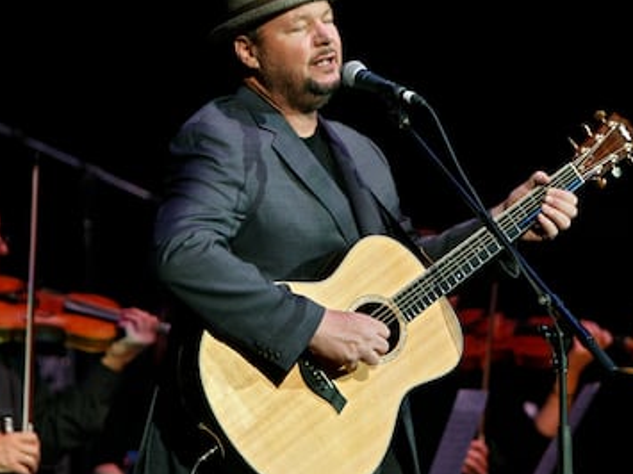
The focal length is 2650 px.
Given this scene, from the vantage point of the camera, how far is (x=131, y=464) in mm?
11387

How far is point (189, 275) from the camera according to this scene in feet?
19.9

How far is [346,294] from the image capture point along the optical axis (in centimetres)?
661

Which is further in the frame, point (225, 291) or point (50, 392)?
point (50, 392)

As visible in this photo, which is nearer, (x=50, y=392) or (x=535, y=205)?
(x=535, y=205)

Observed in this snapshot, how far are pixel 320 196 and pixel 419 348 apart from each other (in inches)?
18.3

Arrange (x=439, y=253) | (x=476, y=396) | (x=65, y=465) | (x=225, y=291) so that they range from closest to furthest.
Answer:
1. (x=225, y=291)
2. (x=439, y=253)
3. (x=476, y=396)
4. (x=65, y=465)

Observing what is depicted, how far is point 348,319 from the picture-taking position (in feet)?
20.7

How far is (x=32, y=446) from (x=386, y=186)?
286cm

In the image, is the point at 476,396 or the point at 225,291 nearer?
the point at 225,291

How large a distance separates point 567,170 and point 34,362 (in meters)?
3.97

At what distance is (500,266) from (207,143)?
1.01 m

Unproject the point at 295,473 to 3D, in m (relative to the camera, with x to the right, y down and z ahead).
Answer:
(-0.05, 0.55, 6.15)

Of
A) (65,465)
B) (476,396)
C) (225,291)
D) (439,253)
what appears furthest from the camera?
(65,465)

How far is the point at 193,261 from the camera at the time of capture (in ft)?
20.0

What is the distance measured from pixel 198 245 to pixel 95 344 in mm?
4886

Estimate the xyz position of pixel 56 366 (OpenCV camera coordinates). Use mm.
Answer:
(-1233, 613, 12543)

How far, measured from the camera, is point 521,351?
12145 mm

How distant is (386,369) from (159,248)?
2.36 feet

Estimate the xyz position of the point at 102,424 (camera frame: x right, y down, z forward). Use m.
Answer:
(-0.86, 0.76, 10.63)

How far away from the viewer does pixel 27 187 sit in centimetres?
1423

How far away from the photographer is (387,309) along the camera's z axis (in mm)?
6685

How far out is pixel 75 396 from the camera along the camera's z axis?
34.8ft
